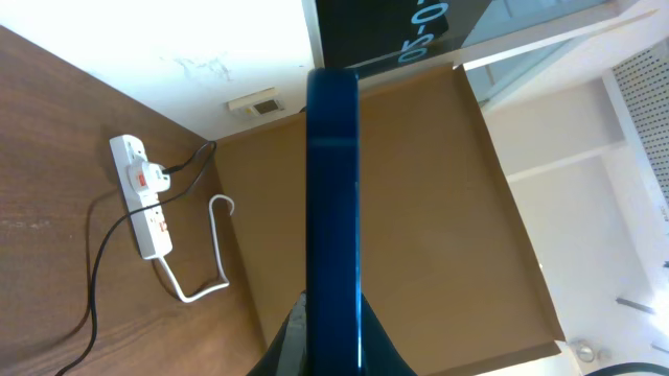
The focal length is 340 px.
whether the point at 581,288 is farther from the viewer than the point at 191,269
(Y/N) Y.
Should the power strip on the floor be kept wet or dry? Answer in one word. Dry
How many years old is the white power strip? The photo doesn't show how old the power strip is, so I can't tell.
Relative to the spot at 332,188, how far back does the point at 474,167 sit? 0.90 m.
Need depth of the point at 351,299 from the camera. 0.07 m.
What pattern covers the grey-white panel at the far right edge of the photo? Rows of small dots
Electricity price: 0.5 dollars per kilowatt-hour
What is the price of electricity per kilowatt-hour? Electricity costs 0.5 dollars per kilowatt-hour.
